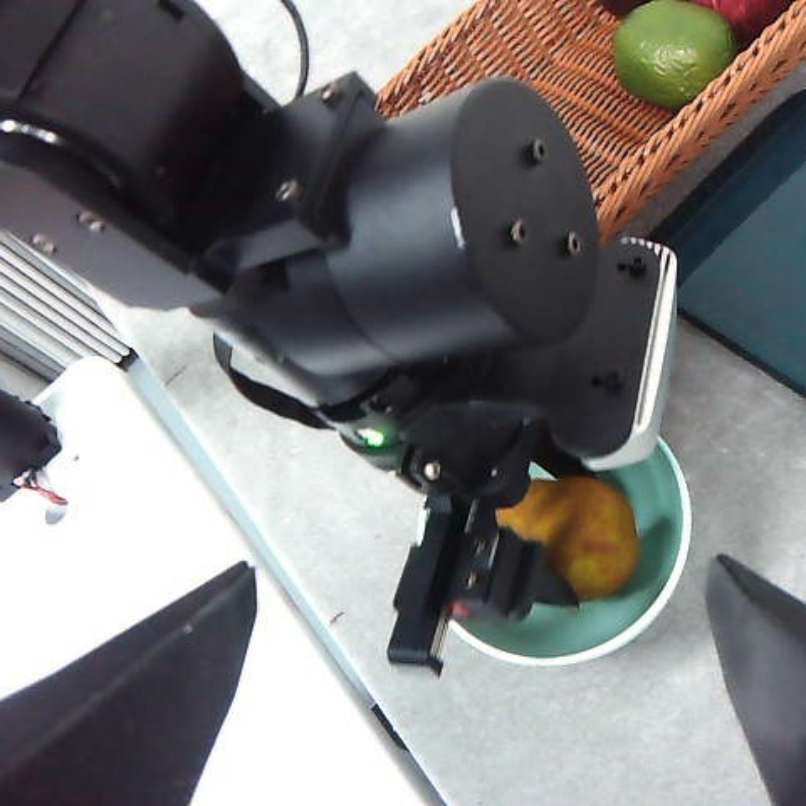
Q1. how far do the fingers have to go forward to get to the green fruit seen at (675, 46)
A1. ~35 cm.

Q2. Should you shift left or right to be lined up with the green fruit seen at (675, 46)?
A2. Right.

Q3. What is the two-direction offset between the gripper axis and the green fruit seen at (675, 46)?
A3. Right 11 cm, up 10 cm.

